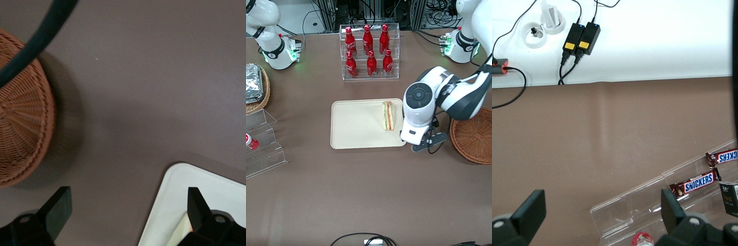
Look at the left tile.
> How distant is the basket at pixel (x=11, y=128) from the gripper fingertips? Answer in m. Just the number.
0.344
